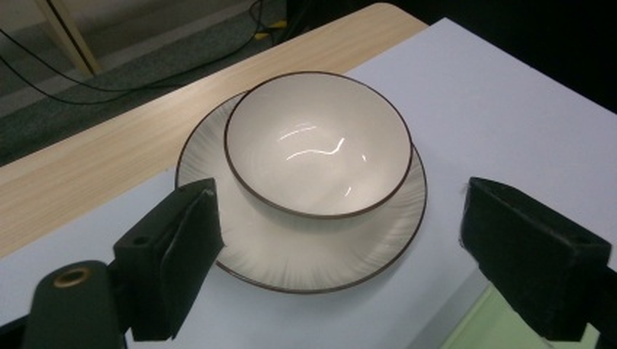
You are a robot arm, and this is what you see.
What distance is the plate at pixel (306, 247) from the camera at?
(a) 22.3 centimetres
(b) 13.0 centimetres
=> (a)
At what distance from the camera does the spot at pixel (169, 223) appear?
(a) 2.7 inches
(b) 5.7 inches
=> (a)
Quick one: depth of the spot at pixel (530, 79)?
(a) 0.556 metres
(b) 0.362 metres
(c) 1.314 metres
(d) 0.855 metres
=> (b)
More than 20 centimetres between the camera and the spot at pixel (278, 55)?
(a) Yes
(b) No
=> (a)
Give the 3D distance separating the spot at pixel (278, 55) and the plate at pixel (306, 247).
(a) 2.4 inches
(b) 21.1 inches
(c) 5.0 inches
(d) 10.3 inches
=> (d)
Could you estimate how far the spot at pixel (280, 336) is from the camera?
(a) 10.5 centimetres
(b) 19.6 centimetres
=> (b)
